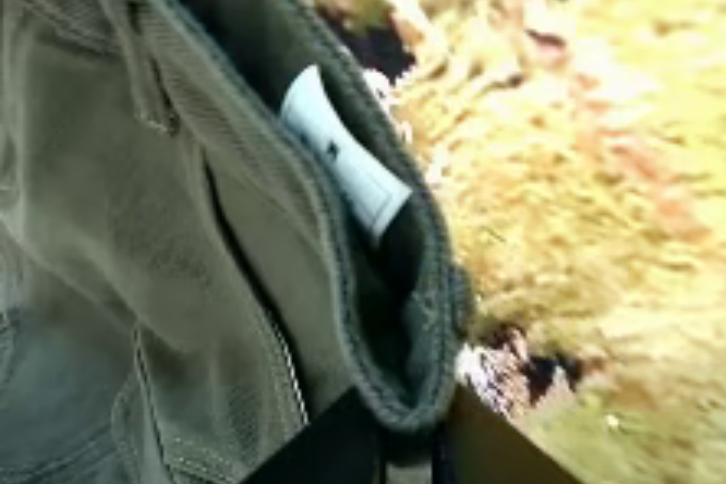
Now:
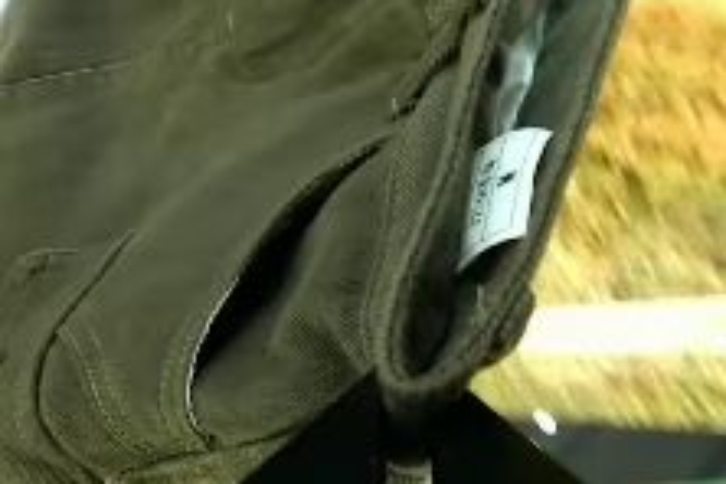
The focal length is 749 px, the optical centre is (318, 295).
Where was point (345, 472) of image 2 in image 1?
on the gripper
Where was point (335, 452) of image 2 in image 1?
on the gripper
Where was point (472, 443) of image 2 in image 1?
on the gripper
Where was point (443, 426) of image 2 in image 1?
on the gripper
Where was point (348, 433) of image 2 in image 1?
on the gripper
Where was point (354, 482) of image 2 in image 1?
on the gripper
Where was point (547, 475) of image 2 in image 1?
on the gripper
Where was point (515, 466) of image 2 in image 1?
on the gripper
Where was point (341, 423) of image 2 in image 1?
on the gripper
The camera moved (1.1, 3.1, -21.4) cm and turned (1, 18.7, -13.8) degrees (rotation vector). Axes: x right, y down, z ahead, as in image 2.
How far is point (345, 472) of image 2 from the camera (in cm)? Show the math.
Match in image 1: it moves with the camera, so can't triangulate
Depth by eye ≈ 11.4 cm
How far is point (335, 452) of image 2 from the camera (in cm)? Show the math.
Match in image 1: it moves with the camera, so can't triangulate
Depth by eye ≈ 12.0 cm
